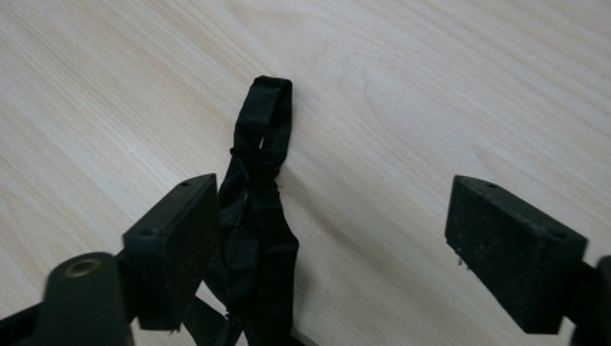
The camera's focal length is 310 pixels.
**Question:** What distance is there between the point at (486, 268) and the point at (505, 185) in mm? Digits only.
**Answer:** 96

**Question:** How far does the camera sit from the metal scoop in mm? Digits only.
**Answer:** Not in view.

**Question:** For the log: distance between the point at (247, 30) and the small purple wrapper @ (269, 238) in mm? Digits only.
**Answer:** Small purple wrapper not found.

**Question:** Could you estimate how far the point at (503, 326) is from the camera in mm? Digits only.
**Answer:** 150

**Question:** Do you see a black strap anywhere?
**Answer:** Yep.

